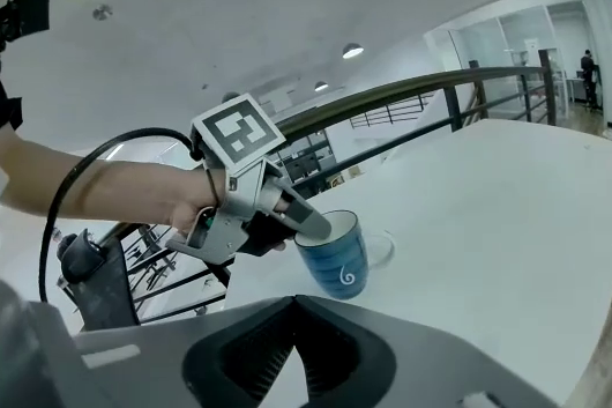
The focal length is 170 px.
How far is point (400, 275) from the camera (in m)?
0.204
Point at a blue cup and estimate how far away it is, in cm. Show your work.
Position in the image: (338, 260)
Opposite edges: (308, 269), (364, 243)
Apparent size = √((364 − 308)² + (269 − 243)²) = 62 px
True size ≈ 7.0 cm
Distance = focal length × true size / apparent size = 170 × 7.0 / 62 = 19.2 cm
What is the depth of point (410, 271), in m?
0.201
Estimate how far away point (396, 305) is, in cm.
17.3
